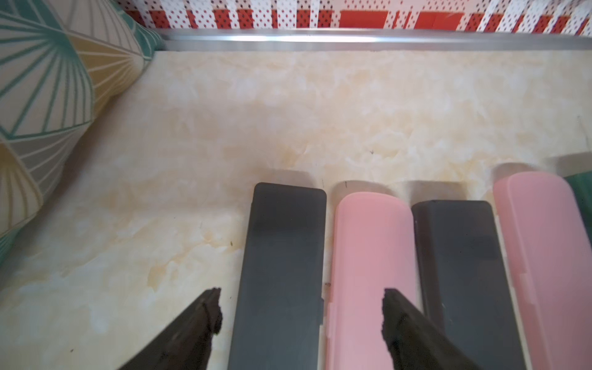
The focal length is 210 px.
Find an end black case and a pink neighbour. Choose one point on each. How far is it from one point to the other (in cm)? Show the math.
End black case: pixel (282, 256), depth ≈ 17.8 cm
Pink neighbour: pixel (368, 256), depth ≈ 18.9 cm
Gap across the image ≈ 7.8 cm
Depth gap = 18.9 - 17.8 = 1.1 cm
Distance = sqrt(gap across the image^2 + depth gap^2) = sqrt(7.8^2 + 1.1^2) = 7.9 cm
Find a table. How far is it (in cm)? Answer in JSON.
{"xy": [289, 112], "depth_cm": 23.5}
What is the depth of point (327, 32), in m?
0.292
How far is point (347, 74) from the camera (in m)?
0.254
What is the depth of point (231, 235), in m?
0.200
